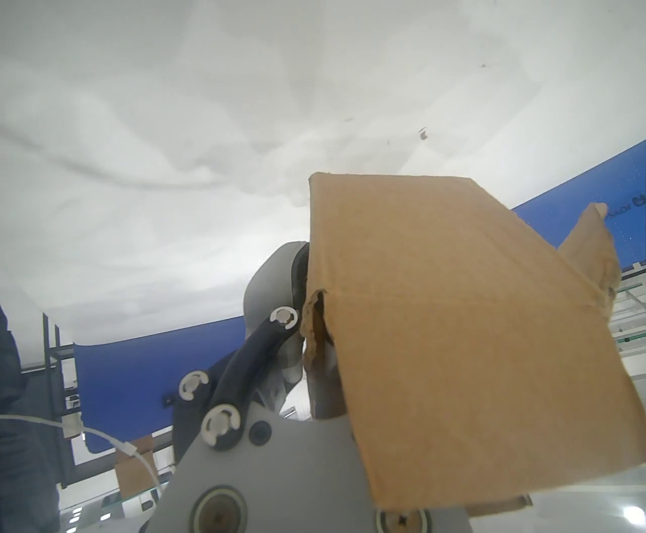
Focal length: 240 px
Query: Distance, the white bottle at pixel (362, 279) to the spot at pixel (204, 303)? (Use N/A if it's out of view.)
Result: N/A
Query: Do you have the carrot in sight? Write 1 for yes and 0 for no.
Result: 0
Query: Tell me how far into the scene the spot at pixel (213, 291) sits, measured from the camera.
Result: approx. 0.320 m
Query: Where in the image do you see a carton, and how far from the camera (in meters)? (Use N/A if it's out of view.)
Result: (454, 329), 0.061 m
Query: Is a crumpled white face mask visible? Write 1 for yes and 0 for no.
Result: 0
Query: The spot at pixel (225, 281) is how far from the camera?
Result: approx. 0.297 m
